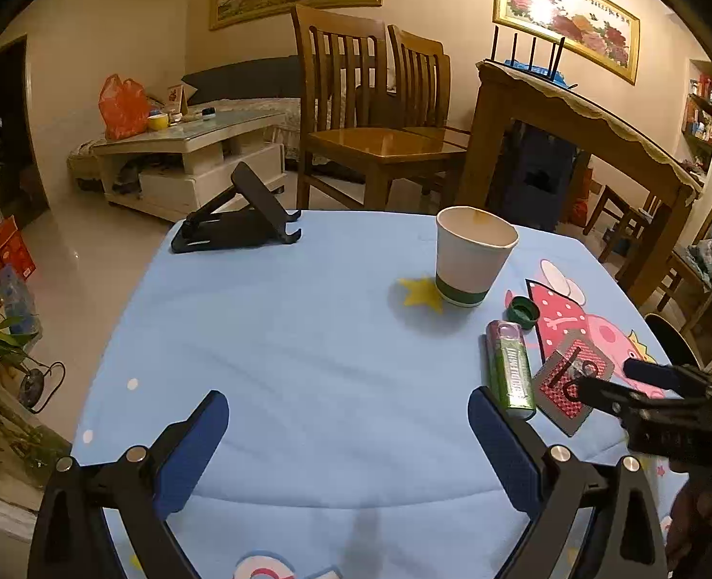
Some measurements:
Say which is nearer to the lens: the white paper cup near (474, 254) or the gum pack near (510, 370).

The gum pack.

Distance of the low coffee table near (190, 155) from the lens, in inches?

Roughly 36.7 in.

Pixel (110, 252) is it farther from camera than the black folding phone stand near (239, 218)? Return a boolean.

True

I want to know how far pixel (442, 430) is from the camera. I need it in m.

Roughly 0.165 m.

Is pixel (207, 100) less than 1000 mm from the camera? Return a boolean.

False

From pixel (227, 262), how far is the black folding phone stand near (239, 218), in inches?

Roughly 2.5 in.

